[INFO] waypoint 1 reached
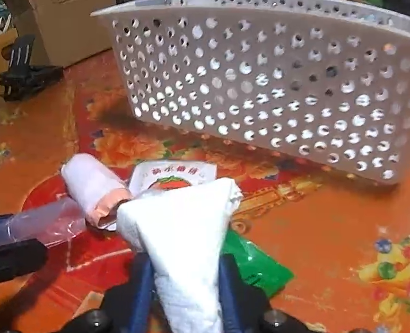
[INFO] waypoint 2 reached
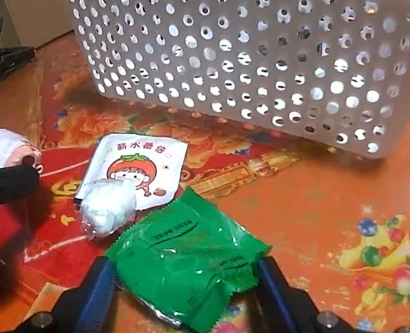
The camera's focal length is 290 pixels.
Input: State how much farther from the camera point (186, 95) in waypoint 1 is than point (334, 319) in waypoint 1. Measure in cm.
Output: 10.3 centimeters
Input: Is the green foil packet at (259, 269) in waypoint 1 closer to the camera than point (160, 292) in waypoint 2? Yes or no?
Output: no
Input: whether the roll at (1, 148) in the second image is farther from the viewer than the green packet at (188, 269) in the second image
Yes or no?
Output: yes
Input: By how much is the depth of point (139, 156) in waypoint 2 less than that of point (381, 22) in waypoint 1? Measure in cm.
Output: 8.1 centimeters
